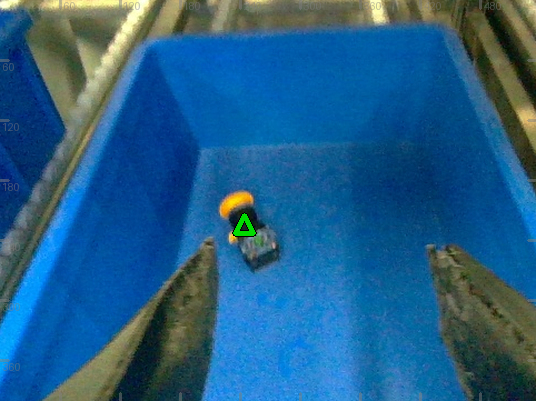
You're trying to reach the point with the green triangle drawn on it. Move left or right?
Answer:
Left.
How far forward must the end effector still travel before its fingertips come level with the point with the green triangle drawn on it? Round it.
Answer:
About 30 centimeters.
